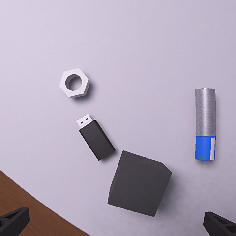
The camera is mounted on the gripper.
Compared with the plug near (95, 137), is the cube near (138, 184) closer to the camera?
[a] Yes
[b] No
[a]

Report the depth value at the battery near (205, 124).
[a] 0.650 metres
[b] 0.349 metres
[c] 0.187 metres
[c]

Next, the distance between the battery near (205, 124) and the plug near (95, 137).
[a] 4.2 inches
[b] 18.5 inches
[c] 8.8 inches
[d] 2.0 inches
[a]

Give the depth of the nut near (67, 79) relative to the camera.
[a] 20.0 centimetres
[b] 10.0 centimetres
[a]

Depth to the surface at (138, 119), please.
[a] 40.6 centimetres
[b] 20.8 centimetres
[b]

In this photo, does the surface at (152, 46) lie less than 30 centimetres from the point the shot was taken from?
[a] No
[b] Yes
[b]

